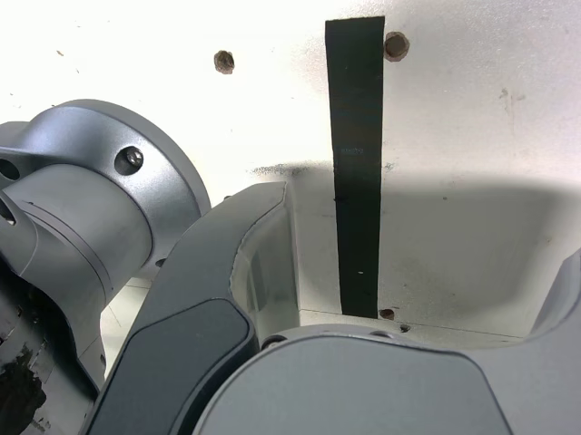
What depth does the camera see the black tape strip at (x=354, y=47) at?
Roughly 0.123 m

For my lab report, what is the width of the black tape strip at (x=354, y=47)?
Roughly 0.019 m

